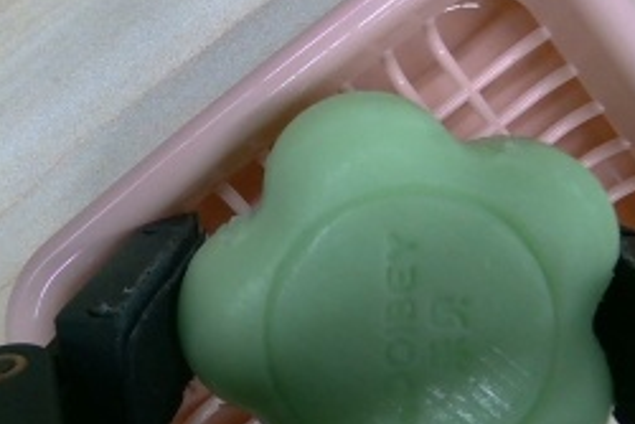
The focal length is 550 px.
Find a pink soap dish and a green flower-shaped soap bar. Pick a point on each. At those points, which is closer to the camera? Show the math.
Pink soap dish: pixel (496, 29), depth ≈ 11.2 cm
Green flower-shaped soap bar: pixel (389, 298), depth ≈ 7.2 cm
Comparison: 7.2 < 11.2
Closer: green flower-shaped soap bar
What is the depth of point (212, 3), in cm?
11.8
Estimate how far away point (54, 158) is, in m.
0.120
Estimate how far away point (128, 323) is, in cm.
6.7
